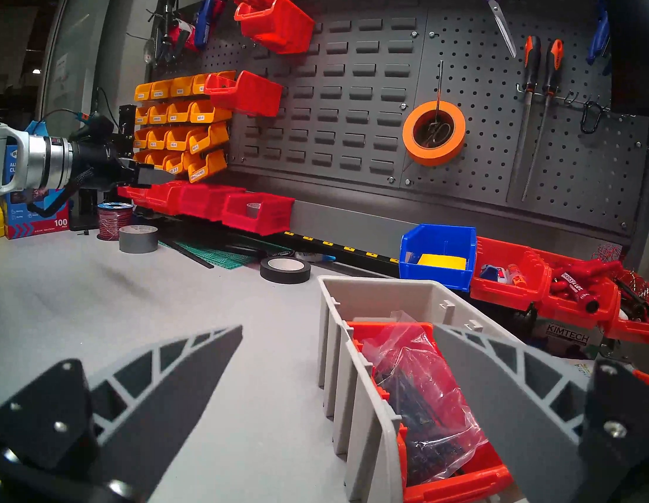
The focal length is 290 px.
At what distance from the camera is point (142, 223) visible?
0.821 meters

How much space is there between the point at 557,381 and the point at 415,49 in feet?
2.168

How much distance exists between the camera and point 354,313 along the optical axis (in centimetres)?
31.3

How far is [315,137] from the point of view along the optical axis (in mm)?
670

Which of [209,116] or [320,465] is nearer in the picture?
[320,465]

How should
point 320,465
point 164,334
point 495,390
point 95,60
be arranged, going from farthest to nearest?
point 95,60 > point 164,334 > point 320,465 > point 495,390

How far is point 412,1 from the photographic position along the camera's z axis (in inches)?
20.18

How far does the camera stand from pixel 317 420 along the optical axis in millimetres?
272

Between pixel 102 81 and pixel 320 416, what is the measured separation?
5.758 ft

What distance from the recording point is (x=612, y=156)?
0.403 metres

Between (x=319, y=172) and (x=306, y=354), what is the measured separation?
44.9 cm

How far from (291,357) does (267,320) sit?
101mm

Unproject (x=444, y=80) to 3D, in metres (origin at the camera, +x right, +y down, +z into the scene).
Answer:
(0.235, -0.339, 0.521)

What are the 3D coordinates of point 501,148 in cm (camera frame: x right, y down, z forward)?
(33.3, -19.6, 49.7)

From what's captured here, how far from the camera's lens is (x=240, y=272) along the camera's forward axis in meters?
0.624

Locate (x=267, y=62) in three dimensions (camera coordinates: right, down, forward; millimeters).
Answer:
(-149, -482, 691)

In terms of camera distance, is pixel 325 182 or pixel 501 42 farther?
pixel 325 182

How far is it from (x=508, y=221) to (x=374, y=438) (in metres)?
0.526

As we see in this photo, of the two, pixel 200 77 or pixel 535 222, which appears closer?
pixel 535 222

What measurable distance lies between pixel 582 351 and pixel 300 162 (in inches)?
27.25

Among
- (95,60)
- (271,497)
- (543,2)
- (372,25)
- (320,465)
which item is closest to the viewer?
(271,497)

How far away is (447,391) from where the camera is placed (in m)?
0.218

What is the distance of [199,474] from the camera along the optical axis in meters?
0.199
